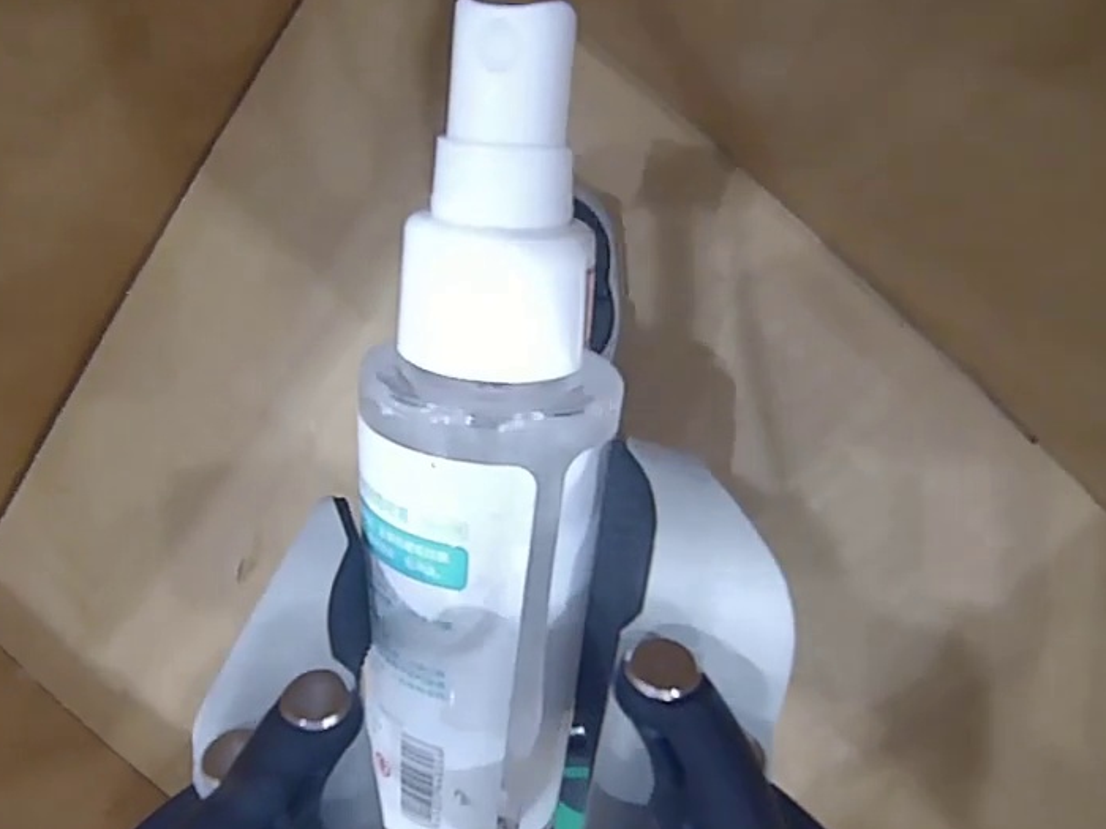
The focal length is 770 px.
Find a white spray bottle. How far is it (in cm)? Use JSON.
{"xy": [489, 416], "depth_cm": 9.2}
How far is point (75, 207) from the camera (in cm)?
14.5
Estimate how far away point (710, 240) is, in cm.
15.2
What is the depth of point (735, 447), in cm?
16.1
